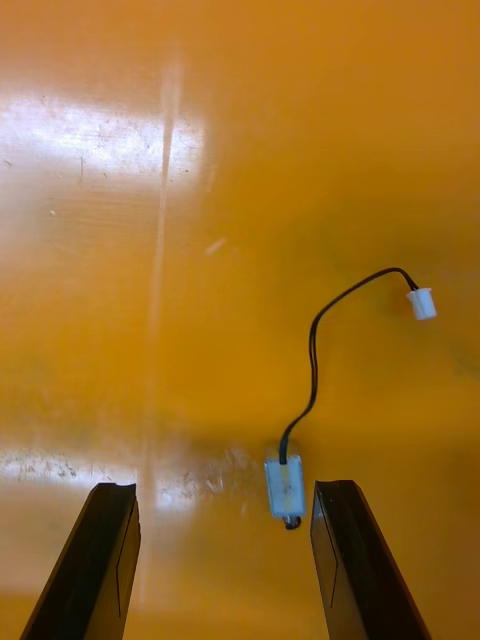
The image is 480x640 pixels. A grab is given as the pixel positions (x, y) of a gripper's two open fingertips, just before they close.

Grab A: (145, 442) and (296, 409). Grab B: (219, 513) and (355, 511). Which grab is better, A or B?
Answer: B

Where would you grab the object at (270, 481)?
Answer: [[233, 472], [337, 468]]

